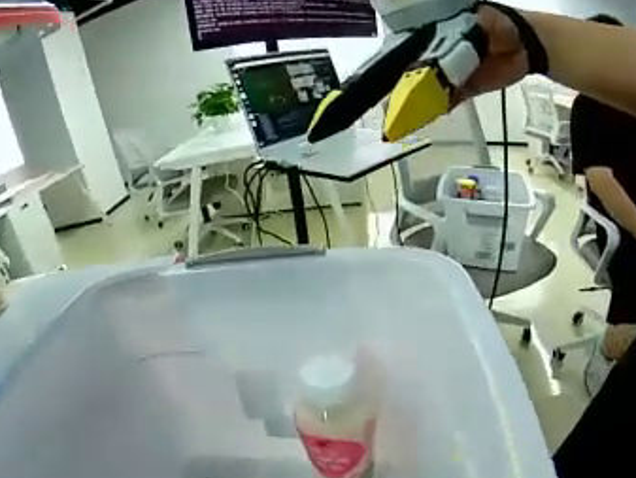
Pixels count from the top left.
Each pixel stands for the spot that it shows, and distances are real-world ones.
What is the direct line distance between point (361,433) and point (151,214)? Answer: Roughly 381.3cm.
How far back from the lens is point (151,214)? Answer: I'd estimate 367.7cm.
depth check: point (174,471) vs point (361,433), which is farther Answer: Looks like point (174,471).
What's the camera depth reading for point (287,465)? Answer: That's 35.7cm.
